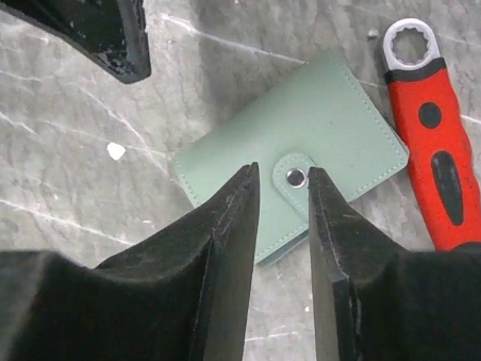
- the mint-green card holder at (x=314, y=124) lateral position vs fingertips: Right 0.5 in.
- lateral correction for the red-handled adjustable wrench: Right.
- forward reach from the gripper tips to the red-handled adjustable wrench: 3.7 in.
- the mint-green card holder forward distance from tips along the approach axis: 2.7 in.
